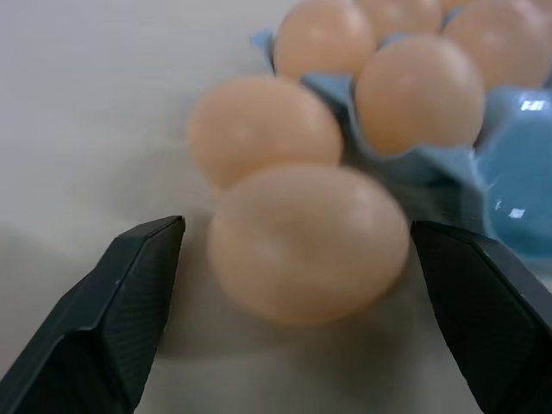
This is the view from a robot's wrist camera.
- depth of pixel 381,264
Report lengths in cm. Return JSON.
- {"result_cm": 7.2}
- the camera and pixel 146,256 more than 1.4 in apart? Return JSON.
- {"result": true}
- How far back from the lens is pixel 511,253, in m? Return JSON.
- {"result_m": 0.070}
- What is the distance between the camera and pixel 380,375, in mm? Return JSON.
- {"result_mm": 79}
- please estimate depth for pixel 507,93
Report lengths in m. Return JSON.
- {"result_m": 0.109}
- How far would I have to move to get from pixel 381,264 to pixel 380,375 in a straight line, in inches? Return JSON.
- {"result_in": 1.1}
